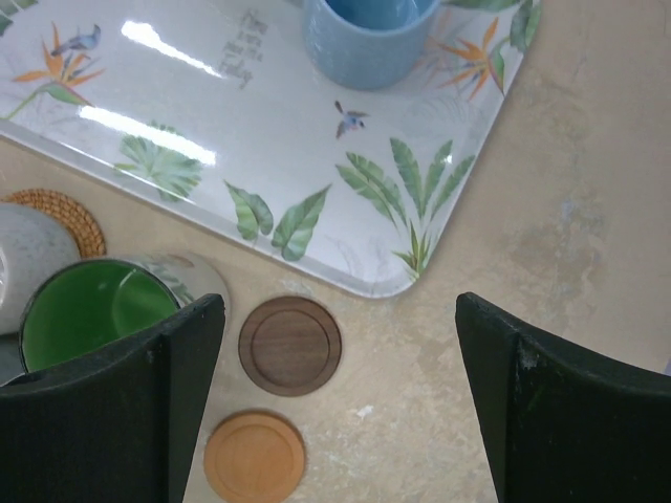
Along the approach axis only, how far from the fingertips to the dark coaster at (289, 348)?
about 83 mm

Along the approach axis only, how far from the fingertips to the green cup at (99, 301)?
about 91 mm

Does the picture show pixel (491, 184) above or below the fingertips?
above

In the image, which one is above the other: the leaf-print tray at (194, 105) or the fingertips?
the leaf-print tray at (194, 105)

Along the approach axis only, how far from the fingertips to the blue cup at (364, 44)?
about 200 mm

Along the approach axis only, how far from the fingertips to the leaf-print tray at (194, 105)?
about 231 mm

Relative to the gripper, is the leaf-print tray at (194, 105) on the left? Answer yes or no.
yes

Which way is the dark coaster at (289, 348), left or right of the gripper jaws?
left

